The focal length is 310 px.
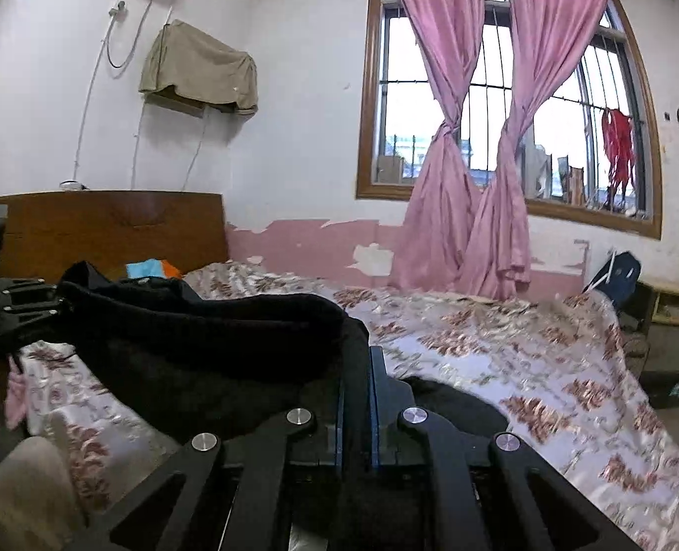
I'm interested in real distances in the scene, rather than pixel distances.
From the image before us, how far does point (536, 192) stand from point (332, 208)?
107.6 centimetres

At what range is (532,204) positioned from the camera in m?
1.242

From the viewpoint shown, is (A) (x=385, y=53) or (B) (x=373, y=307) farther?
(A) (x=385, y=53)

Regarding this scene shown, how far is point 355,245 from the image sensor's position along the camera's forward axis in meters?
1.610

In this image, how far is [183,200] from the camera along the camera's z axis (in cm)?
148.5

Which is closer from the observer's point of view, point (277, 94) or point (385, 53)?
point (385, 53)

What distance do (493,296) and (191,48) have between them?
2033mm

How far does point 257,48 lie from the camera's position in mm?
1626

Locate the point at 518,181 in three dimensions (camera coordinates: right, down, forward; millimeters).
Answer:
(839, -449, 1224)

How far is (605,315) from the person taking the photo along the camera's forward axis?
821 mm

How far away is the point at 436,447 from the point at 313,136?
5.739 ft

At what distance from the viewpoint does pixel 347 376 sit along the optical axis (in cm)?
9.8

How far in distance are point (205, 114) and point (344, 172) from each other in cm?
95.7

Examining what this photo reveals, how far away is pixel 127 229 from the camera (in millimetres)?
1157

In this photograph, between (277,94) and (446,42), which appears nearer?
(446,42)

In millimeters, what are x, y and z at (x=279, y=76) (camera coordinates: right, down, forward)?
(-382, -1243, 1604)

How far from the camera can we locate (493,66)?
1201 millimetres

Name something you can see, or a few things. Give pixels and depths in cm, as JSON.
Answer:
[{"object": "bed", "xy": [523, 355], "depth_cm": 78.2}]
